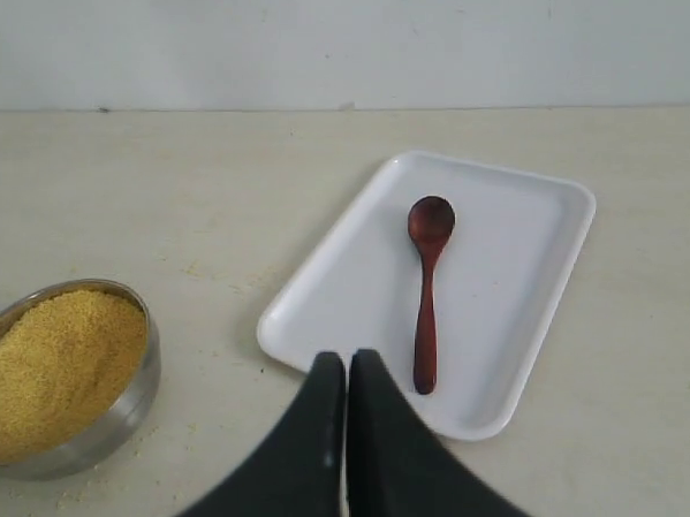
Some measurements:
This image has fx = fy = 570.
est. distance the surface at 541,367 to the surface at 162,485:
260 millimeters.
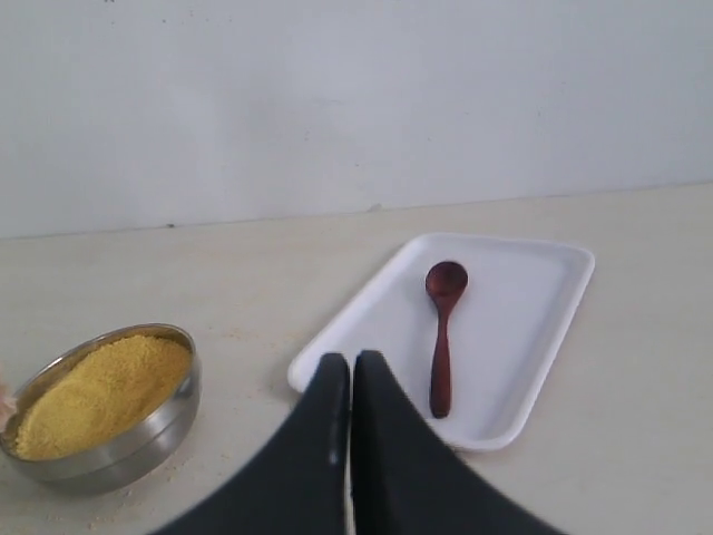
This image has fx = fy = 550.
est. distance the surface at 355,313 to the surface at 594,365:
211 millimeters.
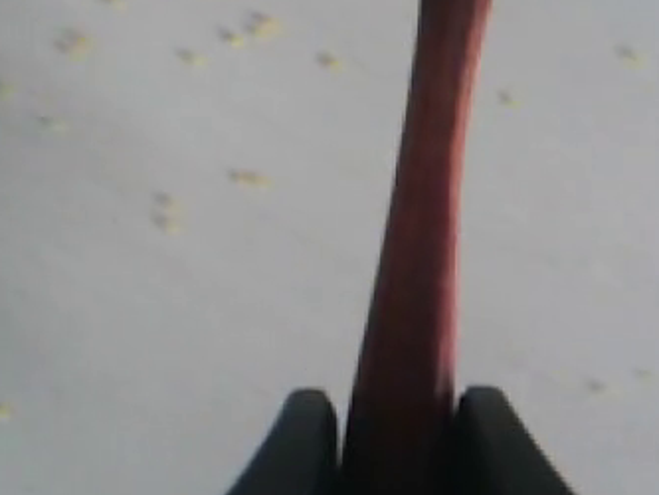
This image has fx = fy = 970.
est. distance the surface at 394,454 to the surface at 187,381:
60 millimeters.
